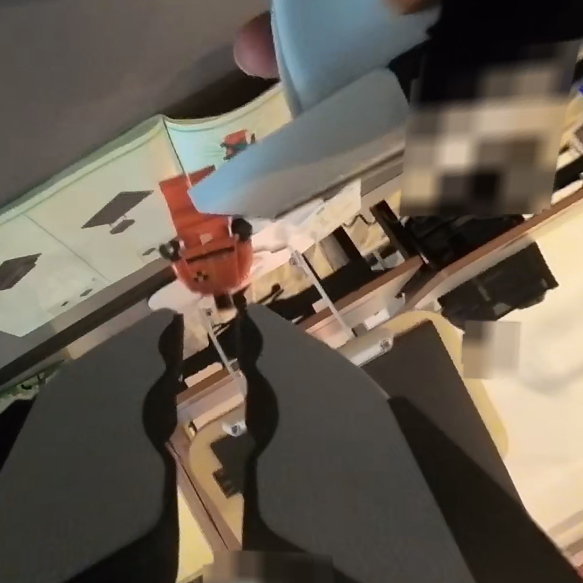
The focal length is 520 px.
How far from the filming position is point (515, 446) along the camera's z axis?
15.152 ft

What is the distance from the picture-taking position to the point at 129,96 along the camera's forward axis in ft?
0.919

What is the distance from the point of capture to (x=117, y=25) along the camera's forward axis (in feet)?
0.777

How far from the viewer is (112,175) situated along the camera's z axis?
0.318 meters

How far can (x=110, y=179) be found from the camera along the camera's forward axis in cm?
32.0

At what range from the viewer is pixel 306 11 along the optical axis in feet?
0.402

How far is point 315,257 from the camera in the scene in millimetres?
3830

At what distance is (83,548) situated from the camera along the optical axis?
0.061m
